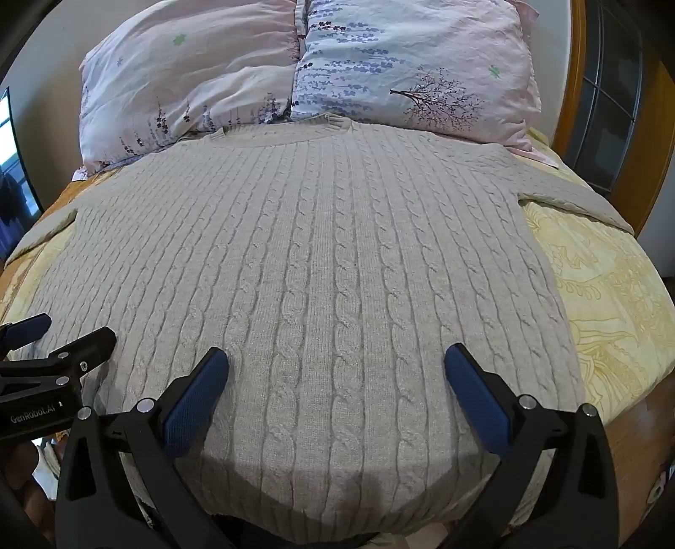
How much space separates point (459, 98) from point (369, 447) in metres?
0.421

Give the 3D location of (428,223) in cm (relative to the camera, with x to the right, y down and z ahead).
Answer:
(6.7, -3.7, 17.9)

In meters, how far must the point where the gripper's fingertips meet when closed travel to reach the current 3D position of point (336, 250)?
0.059

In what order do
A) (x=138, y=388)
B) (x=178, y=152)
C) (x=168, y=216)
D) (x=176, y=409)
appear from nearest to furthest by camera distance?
(x=176, y=409), (x=138, y=388), (x=168, y=216), (x=178, y=152)

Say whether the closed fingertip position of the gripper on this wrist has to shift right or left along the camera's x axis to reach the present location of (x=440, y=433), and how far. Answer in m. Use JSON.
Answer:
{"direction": "right", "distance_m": 0.042}

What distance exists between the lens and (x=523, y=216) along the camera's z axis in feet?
0.589

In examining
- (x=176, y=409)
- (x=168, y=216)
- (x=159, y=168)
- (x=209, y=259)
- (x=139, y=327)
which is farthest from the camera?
(x=159, y=168)

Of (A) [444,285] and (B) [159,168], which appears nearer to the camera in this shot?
(A) [444,285]

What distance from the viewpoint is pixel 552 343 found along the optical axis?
107 mm

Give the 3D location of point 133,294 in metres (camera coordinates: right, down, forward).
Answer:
(-0.138, 0.014, 0.135)

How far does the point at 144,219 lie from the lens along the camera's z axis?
19.9 centimetres

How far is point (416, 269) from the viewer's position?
0.485 feet

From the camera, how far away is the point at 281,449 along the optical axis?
0.278 ft

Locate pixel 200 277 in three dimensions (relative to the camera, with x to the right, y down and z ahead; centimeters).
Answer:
(-8.5, 0.2, 14.5)

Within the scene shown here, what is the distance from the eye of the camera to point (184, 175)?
0.848ft

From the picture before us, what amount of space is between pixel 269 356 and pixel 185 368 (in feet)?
0.145

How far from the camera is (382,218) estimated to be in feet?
0.597

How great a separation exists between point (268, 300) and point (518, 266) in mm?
162

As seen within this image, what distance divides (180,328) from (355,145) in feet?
0.877

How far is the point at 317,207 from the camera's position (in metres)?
0.192

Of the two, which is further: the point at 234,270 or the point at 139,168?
the point at 139,168

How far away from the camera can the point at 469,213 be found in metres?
0.189

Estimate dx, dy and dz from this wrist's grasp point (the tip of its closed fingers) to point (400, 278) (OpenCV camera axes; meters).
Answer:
(0.034, -0.034, 0.014)

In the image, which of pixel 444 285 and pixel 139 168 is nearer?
pixel 444 285

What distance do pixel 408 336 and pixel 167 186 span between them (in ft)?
0.956

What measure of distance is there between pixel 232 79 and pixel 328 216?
1.139 feet

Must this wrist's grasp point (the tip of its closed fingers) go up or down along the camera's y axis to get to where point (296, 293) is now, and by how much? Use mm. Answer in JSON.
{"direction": "up", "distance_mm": 26}
